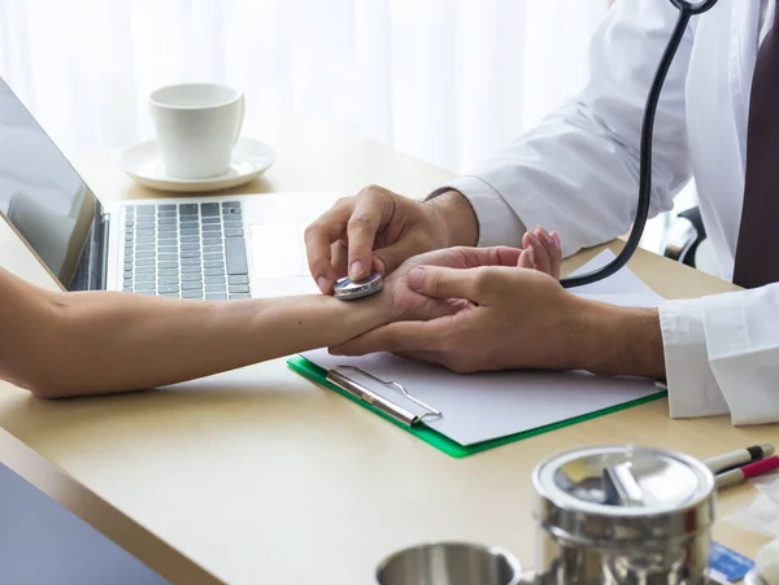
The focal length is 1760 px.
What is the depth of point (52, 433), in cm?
124.7
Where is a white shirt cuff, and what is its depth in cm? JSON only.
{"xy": [688, 361], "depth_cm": 129.4}
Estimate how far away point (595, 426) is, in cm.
124.6
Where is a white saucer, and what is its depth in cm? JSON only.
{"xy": [235, 177], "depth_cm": 173.9}
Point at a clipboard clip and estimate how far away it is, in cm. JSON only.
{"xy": [378, 398], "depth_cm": 127.0}
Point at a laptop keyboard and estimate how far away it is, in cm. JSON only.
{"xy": [186, 250], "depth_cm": 156.9}
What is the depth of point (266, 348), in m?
1.332
